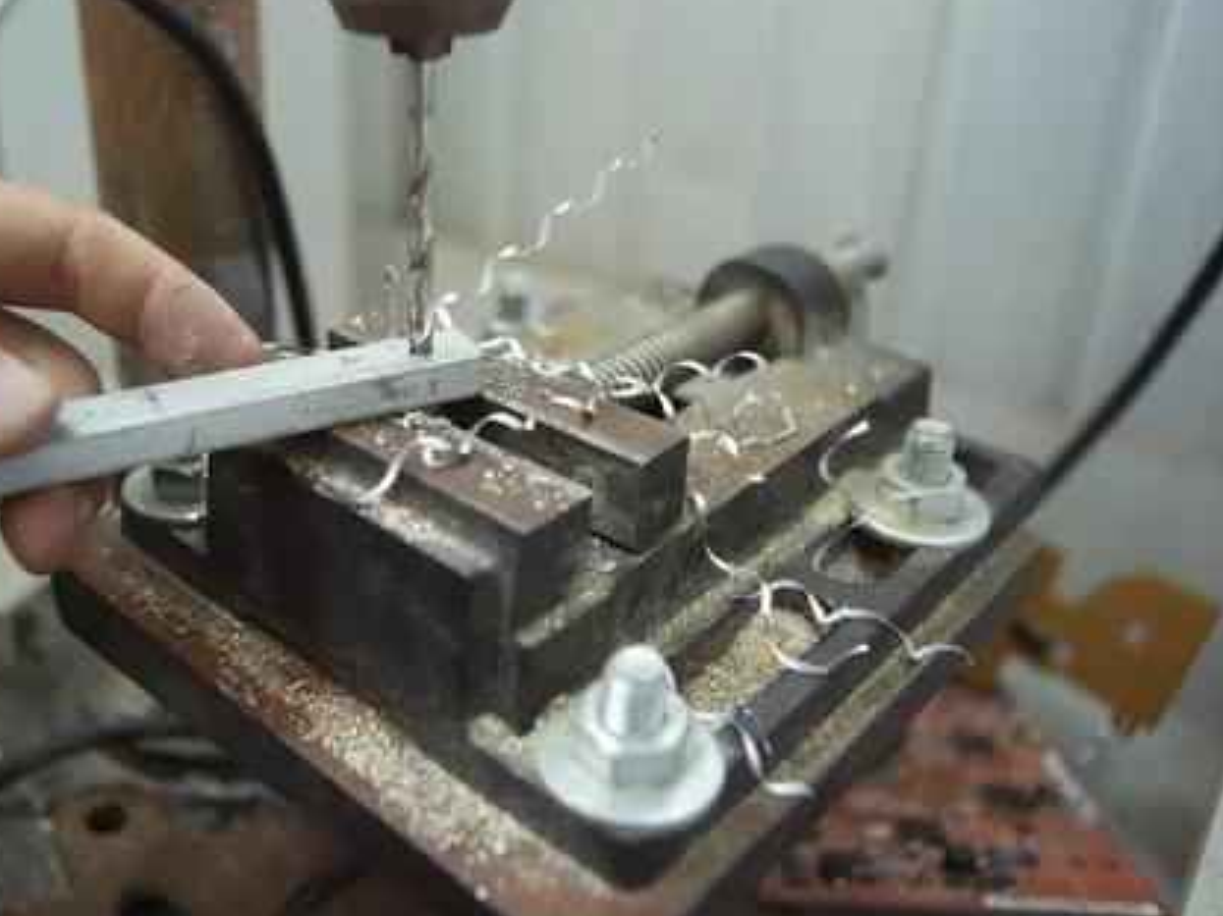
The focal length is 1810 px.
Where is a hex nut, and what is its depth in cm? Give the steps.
Position in the image: (632, 749)
Edge pixels: (573, 737), (685, 749)
Size in pixels = sqrt((685 - 573)**2 + (749 - 737)**2) = 113 px
Physical size ~ 2.0 cm
Depth = focal length * physical size / size in pixels = 1810 * 2.0 / 113 = 32.0 cm
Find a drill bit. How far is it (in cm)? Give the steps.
Position in the image: (419, 201)
Edge pixels: (416, 57), (422, 354)
Size in pixels = sqrt((422 - 416)**2 + (354 - 57)**2) = 297 px
Physical size ~ 5.8 cm
Depth = focal length * physical size / size in pixels = 1810 * 5.8 / 297 = 35.3 cm
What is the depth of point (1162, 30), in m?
0.52
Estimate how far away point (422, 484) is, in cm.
34.0
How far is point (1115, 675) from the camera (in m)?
0.52
